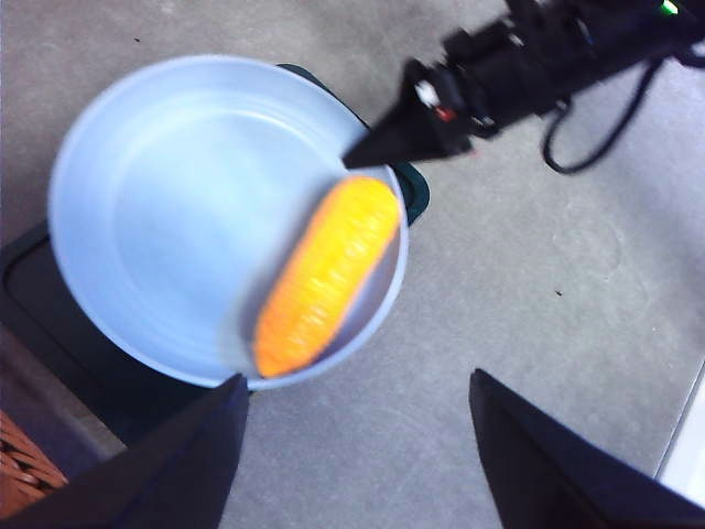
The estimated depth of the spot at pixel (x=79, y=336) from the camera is 294 mm.
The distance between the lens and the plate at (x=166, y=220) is 296 mm.
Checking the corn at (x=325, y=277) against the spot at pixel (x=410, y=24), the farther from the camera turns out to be the spot at pixel (x=410, y=24).
